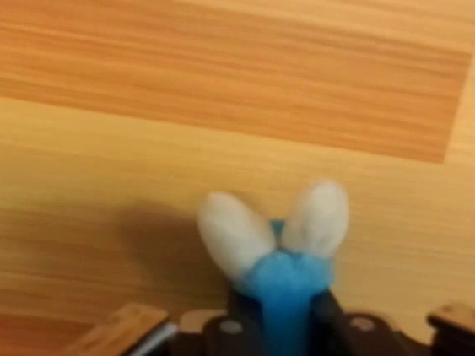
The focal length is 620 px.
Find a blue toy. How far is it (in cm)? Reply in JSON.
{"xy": [272, 254], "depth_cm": 15.2}
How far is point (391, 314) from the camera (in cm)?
20.7
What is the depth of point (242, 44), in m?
0.182
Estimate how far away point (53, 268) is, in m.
0.194
